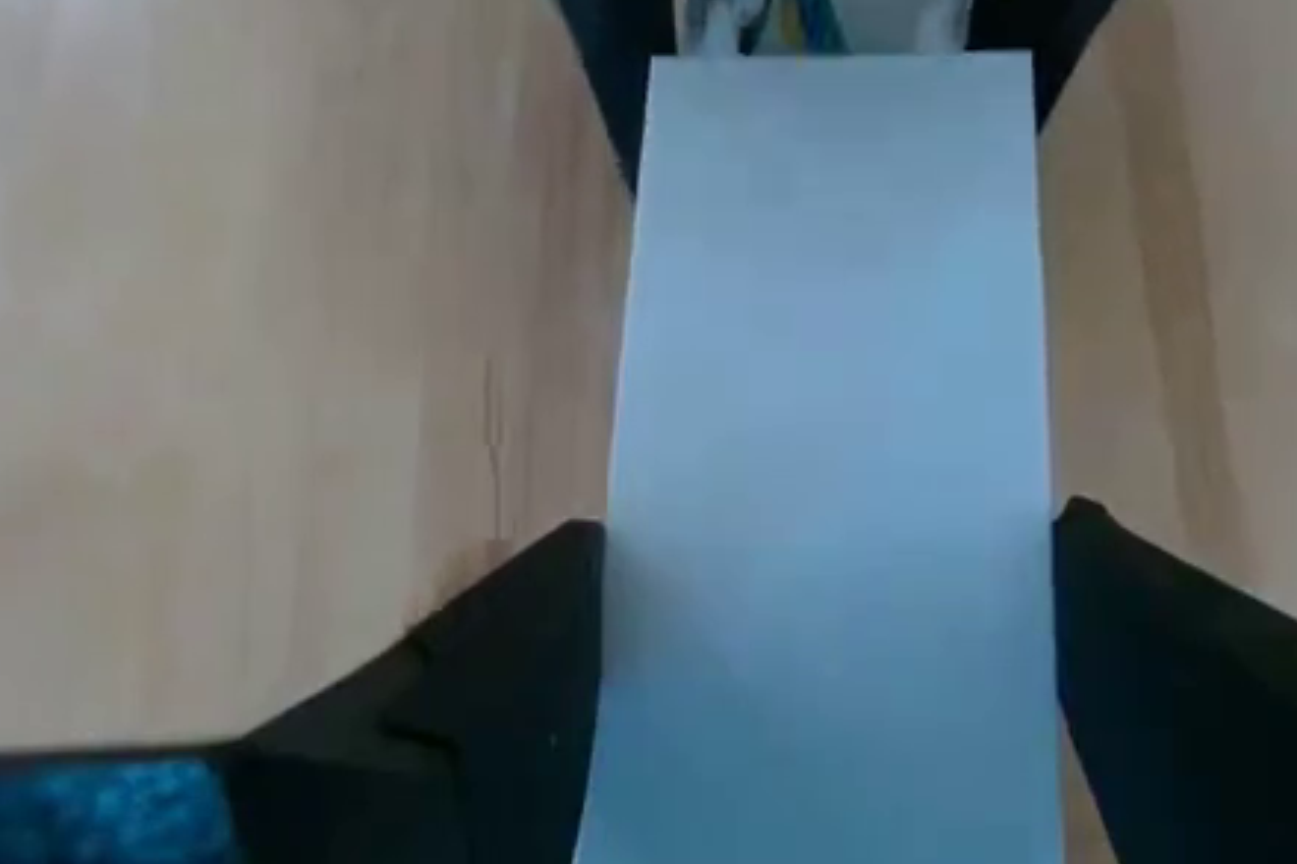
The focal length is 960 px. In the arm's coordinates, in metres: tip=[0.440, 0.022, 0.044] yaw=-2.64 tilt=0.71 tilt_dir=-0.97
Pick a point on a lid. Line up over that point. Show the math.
Lid: at (820, 470)
Going straight down, the gripper lands at: (837, 574)
Gap right in the picture: about -0.002 m
Gap up in the picture: about 0.009 m
Picture right, in the arm's axes = (cos(yaw), sin(yaw)) = (cos(-2.64), sin(-2.64)) = (-0.877, -0.481)
Picture up, in the arm's axes = (-sin(yaw), cos(yaw)) = (0.481, -0.877)
Move = gap right * picture right + gap up * picture up = -0.002 * (-0.877, -0.481) + 0.009 * (0.481, -0.877) = (0.006, -0.007) m
Target = tip + move = (0.440, 0.022) + (0.006, -0.007) = (0.446, 0.015) m
Distance to move = sqrt(0.006^2 + (-0.007)^2) = 0.009 m
Lined up already (within 0.02 m)? 0.009 < 0.02, so yes
